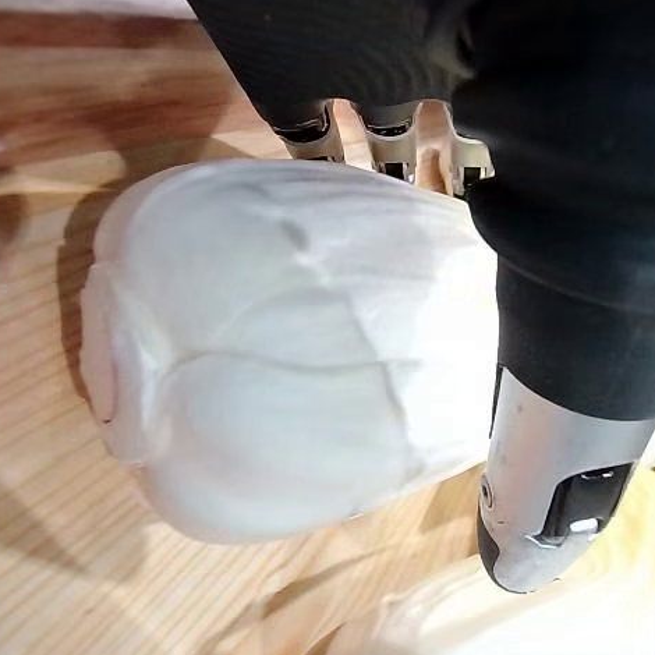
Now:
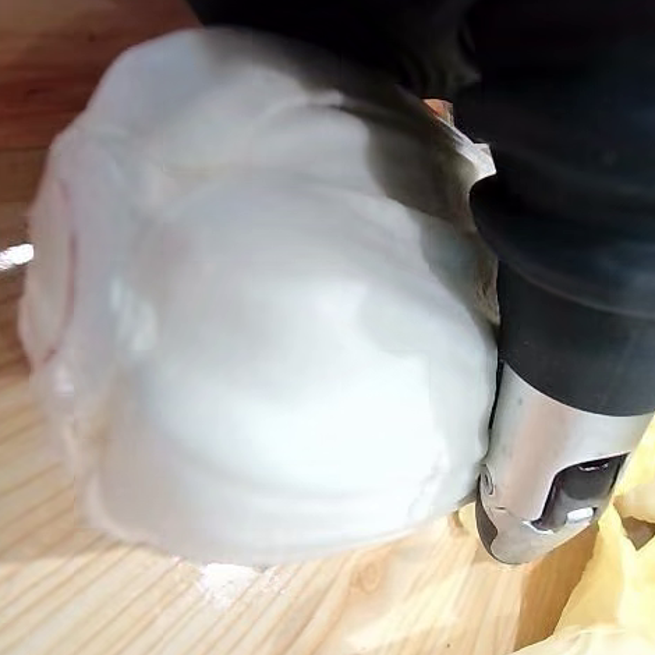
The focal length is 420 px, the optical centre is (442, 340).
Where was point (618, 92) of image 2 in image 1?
on the gripper
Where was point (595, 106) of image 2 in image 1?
on the gripper
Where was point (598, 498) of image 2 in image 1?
on the gripper
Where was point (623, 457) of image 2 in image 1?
on the gripper
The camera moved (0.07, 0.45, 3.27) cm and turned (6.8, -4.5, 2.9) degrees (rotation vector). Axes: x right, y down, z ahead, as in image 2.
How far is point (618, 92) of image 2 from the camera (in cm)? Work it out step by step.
Same point in image 1: it moves with the camera, so can't triangulate
Depth by eye: about 4.6 cm
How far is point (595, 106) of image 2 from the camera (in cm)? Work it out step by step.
Same point in image 1: it moves with the camera, so can't triangulate
Depth by eye: about 4.7 cm
